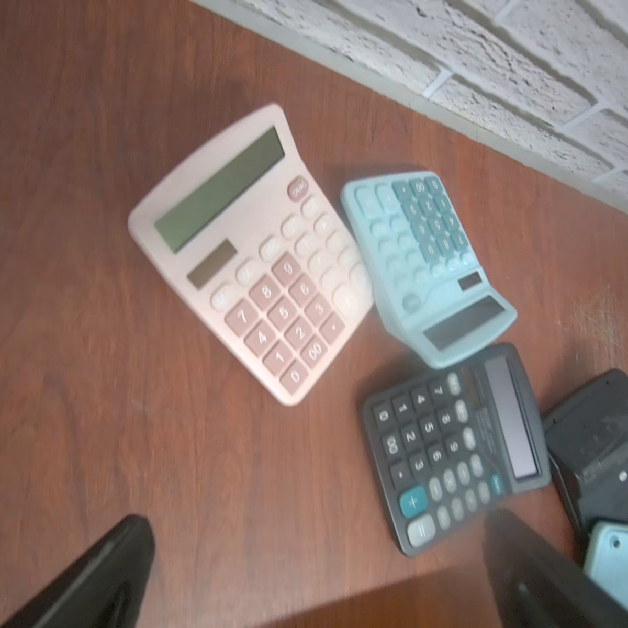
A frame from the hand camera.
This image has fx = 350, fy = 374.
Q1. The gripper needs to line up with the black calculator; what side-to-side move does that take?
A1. Right 10.9 cm

